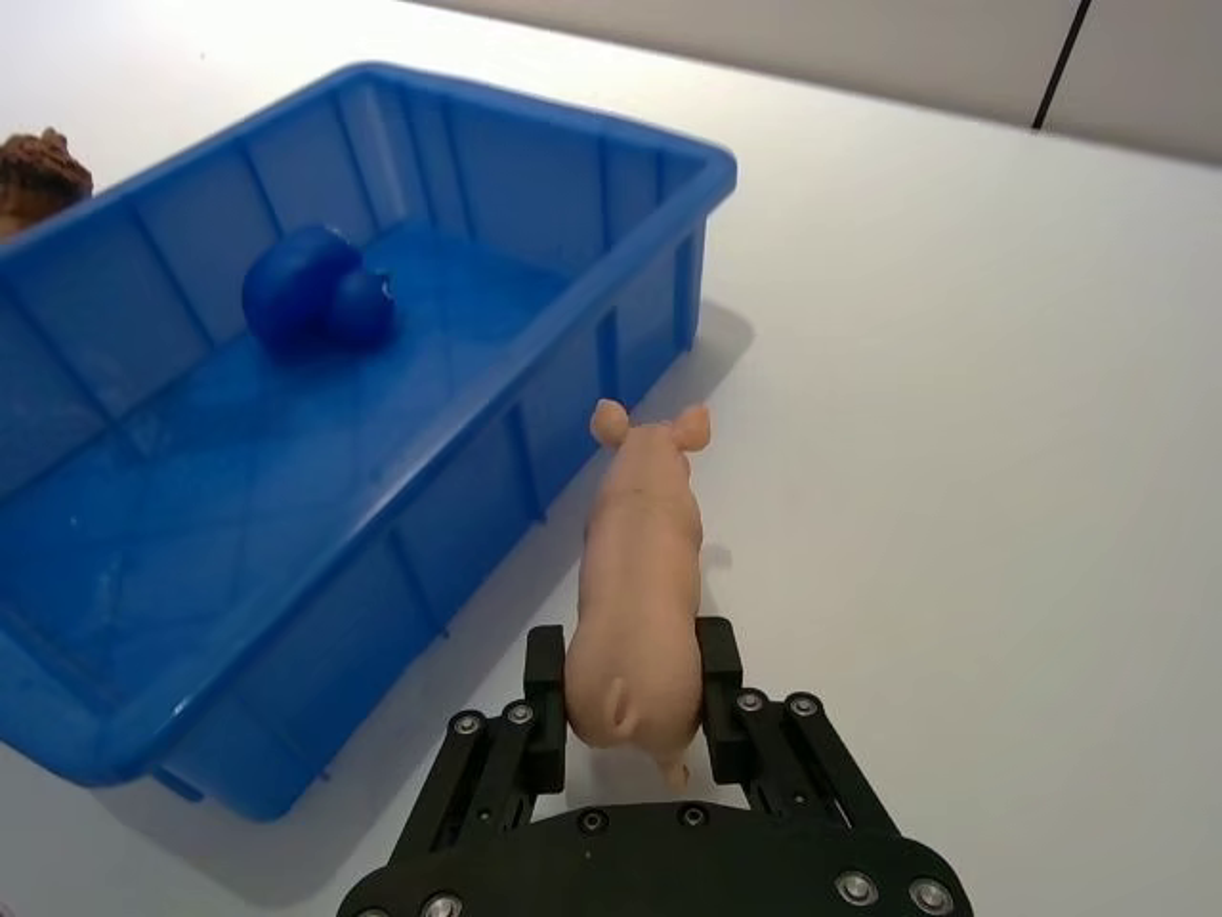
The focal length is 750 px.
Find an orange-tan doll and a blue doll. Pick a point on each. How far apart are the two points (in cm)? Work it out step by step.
Orange-tan doll: pixel (640, 554), depth ≈ 16.9 cm
Blue doll: pixel (316, 291), depth ≈ 28.1 cm
Offset across the image ≈ 14.4 cm
Depth offset = 28.1 − 16.9 = 11.2 cm
Total distance = √(offset across the image² + depth offset²) = √(14.4² + 11.2²) = 18.2 cm
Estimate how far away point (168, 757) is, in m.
0.13
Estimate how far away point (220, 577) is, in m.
0.23
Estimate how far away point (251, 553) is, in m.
0.24
